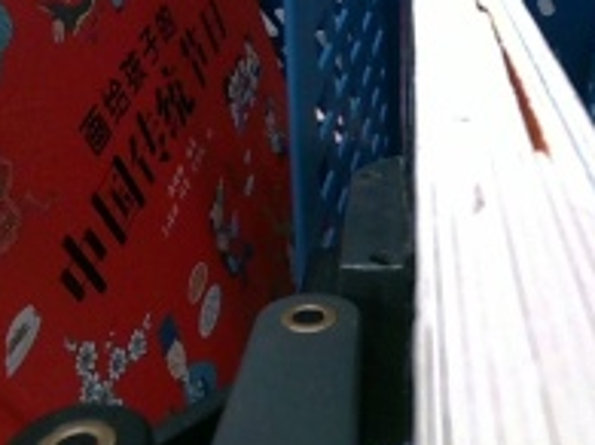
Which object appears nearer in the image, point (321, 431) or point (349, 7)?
point (321, 431)

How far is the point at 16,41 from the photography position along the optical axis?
132mm

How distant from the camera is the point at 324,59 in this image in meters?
0.175

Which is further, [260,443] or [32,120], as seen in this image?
[32,120]

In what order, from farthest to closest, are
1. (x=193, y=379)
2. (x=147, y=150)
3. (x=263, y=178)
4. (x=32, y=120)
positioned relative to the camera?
(x=263, y=178) → (x=193, y=379) → (x=147, y=150) → (x=32, y=120)

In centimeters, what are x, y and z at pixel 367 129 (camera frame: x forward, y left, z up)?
(24.0, -2.6, 3.4)

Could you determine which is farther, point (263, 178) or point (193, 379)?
point (263, 178)

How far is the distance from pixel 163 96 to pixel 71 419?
0.409ft

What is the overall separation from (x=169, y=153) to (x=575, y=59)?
0.166 m

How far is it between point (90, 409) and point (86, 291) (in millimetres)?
85

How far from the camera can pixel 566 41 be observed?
0.246 metres

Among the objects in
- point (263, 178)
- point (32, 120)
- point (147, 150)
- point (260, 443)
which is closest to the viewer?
point (260, 443)

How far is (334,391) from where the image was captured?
2.62 inches

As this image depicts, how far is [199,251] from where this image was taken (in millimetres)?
201

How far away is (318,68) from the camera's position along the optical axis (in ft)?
0.563

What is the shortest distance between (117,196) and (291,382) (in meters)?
0.105

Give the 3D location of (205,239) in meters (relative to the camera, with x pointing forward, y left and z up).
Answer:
(0.205, 0.026, -0.005)

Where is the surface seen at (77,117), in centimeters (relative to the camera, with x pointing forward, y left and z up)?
(14.9, 4.6, 2.3)

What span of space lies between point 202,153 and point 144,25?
4.4 centimetres

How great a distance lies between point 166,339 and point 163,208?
34mm

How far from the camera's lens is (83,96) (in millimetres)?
151

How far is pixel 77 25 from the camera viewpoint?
14.9 cm

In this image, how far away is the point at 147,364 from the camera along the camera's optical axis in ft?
0.575
